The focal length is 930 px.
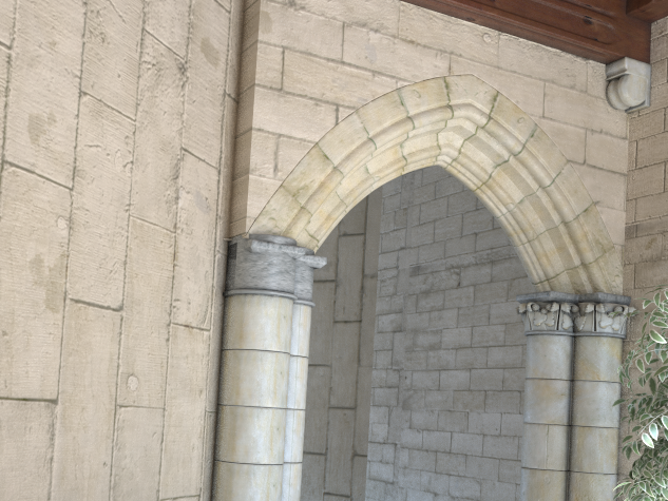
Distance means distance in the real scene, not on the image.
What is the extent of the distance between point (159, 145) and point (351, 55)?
112 centimetres

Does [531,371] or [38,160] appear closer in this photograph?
[38,160]

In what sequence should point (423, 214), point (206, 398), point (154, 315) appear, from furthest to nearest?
point (423, 214) → point (206, 398) → point (154, 315)

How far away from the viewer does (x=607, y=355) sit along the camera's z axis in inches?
185

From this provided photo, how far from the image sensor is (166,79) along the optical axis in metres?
3.59

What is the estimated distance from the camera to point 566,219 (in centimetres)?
476

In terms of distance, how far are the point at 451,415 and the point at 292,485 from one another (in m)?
2.28

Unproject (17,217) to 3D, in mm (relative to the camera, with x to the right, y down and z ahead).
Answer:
(-926, -93, 2772)

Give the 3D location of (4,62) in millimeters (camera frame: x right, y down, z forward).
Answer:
(-937, -529, 2748)

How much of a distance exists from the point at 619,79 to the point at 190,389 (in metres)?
2.74

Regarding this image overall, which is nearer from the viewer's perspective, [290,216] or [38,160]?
[38,160]

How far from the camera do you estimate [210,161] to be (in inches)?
154

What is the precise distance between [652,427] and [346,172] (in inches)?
66.2

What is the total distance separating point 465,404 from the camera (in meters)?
5.90

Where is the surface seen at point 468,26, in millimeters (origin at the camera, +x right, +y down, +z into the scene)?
(636, -1052, 4572)

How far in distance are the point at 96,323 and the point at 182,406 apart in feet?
2.19

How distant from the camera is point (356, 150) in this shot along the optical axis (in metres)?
4.20

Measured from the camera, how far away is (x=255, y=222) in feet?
12.9

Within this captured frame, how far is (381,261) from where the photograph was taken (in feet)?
23.3

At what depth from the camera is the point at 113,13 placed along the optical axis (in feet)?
10.7

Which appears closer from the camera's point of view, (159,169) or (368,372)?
(159,169)

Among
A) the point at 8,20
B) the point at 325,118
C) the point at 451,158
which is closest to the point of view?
the point at 8,20

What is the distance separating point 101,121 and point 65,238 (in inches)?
17.5
